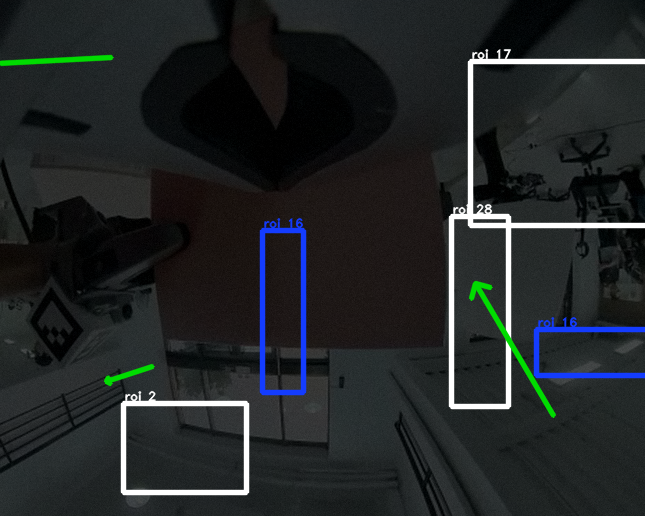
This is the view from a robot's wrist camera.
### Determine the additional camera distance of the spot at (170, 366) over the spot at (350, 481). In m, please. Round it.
0.9 metres.

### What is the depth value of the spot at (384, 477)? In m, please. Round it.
2.7 metres.

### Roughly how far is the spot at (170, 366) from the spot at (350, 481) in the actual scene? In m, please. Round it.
4.5 metres.

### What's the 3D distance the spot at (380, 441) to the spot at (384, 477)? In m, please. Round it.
0.8 metres.

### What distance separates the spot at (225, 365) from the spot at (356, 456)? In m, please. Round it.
3.3 metres.

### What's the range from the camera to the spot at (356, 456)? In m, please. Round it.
3.1 metres.

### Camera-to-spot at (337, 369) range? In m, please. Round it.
3.3 metres.

